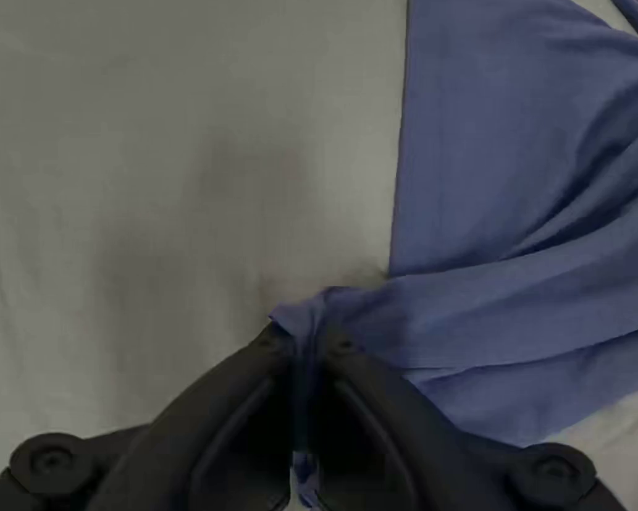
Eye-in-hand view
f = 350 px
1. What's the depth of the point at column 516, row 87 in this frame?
174 mm
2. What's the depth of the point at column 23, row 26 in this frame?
154 mm
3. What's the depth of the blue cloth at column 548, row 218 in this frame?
166 mm
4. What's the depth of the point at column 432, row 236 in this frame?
158 mm
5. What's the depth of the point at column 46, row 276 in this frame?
124 mm
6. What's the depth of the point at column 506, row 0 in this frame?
188 mm
